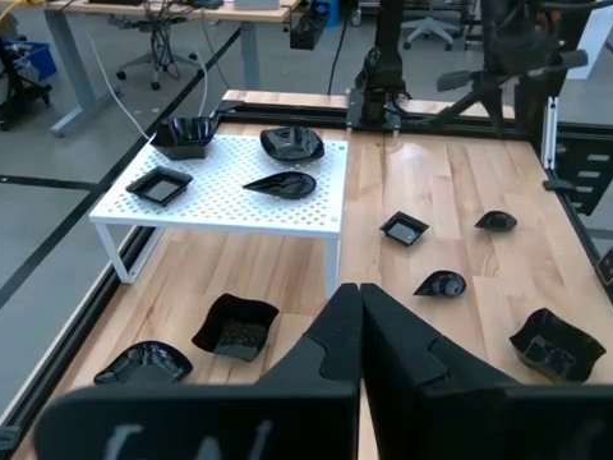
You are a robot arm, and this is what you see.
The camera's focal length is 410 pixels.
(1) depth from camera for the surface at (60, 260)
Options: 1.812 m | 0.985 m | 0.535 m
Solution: 1.812 m
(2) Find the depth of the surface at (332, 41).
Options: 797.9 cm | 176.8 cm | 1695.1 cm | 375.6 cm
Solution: 375.6 cm
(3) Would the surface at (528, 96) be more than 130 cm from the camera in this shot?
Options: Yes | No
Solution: No
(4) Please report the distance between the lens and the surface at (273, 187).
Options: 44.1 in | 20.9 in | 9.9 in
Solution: 20.9 in
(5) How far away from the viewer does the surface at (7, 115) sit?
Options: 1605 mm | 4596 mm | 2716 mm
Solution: 2716 mm
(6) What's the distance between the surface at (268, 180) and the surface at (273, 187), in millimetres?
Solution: 12 mm.
